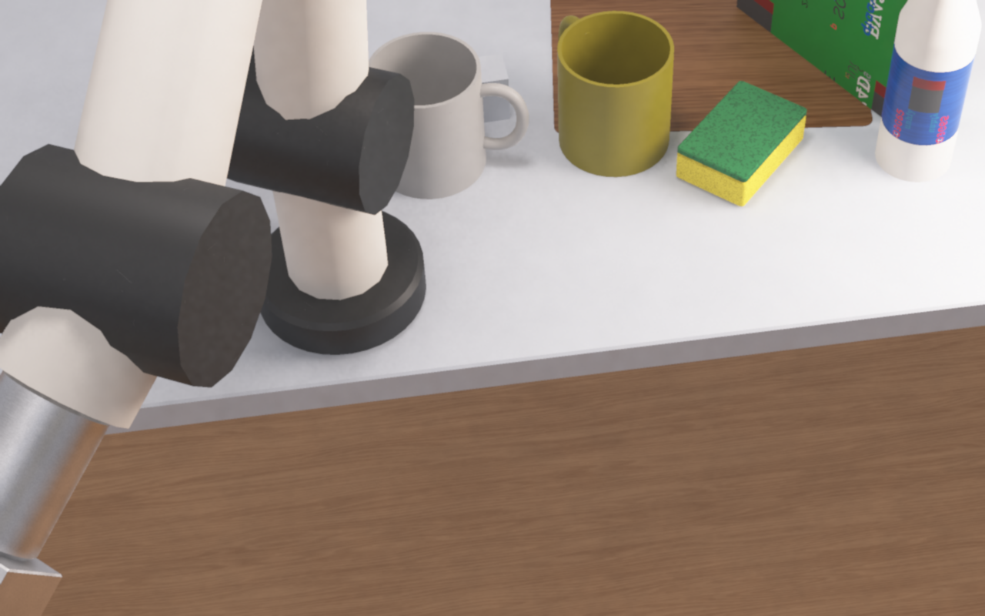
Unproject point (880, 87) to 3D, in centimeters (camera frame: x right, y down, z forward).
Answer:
(31.5, -17.9, 138.7)

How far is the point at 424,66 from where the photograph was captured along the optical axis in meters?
1.373

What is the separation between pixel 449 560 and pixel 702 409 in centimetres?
39.2

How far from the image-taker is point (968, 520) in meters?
2.081

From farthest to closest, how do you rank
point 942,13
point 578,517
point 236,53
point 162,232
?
1. point 578,517
2. point 942,13
3. point 236,53
4. point 162,232

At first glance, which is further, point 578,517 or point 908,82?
point 578,517

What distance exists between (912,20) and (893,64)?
0.164 ft

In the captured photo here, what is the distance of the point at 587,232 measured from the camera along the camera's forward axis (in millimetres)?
1335

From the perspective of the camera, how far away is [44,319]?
2.623 ft

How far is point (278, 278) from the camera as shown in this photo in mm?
1268

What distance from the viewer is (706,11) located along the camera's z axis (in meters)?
1.504

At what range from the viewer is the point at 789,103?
1.372 m

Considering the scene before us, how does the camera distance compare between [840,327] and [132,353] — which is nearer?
[132,353]

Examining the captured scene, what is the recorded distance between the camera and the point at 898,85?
1.299m

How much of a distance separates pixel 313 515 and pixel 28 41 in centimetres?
80.7

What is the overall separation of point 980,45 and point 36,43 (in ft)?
2.693

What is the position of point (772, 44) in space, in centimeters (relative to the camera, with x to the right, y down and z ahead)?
(24.0, -22.7, 147.1)
